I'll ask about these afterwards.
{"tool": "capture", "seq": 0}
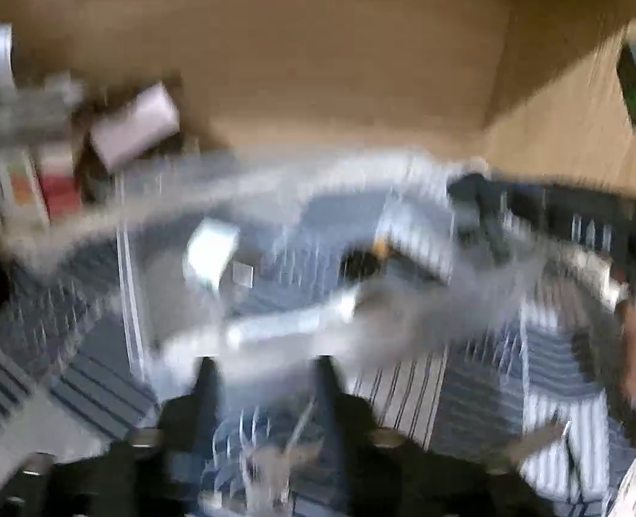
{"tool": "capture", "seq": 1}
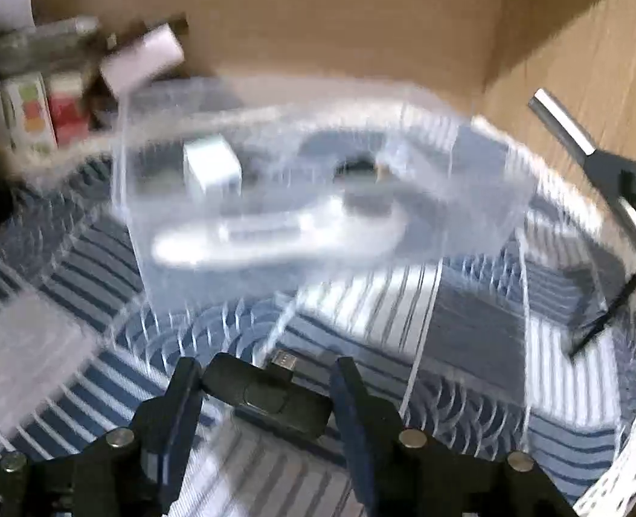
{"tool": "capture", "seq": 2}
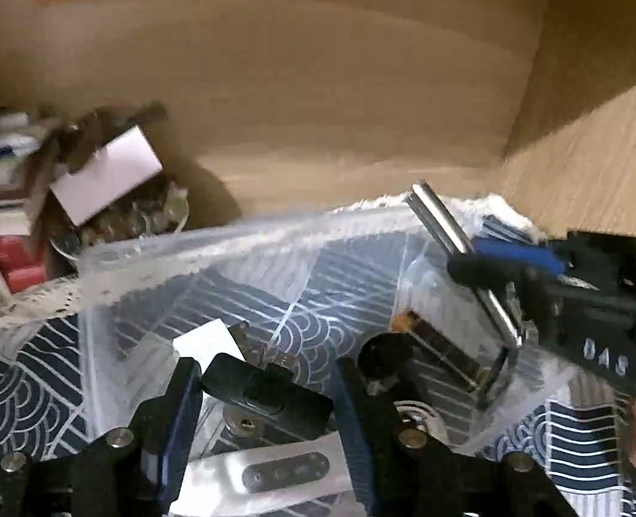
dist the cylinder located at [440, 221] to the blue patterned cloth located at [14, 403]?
260 millimeters
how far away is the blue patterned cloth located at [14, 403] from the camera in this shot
148 millimeters
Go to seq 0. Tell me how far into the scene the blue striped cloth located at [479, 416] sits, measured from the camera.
207 millimeters
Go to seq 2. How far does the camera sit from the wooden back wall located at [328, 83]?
304 millimeters
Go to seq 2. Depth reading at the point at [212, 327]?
185 millimeters
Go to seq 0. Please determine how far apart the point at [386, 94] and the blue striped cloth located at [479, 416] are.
357 millimeters
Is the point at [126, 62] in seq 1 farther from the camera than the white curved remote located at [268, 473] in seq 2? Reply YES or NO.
YES
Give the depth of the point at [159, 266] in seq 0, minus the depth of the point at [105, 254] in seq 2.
88 millimeters
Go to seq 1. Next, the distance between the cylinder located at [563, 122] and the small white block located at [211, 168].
209 millimeters
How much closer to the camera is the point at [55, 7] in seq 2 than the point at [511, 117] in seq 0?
272 millimeters
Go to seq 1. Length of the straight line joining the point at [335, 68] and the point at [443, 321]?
331 millimeters
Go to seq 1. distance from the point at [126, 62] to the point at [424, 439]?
331 millimeters
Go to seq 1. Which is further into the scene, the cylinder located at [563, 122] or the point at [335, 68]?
The point at [335, 68]
